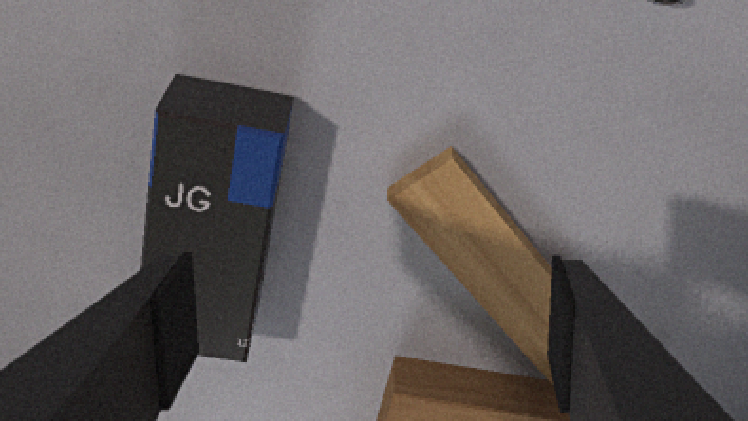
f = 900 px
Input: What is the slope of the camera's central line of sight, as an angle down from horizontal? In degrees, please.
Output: 58
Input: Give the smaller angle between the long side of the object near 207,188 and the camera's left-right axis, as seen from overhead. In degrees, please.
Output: 79
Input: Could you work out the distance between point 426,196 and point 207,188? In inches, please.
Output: 1.9
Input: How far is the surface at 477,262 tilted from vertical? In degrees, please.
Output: 90
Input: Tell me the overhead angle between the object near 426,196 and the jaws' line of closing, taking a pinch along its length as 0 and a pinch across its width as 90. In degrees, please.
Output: 53
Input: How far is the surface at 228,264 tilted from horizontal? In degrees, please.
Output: 0
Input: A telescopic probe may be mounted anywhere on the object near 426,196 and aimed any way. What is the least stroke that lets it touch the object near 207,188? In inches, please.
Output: 1.0
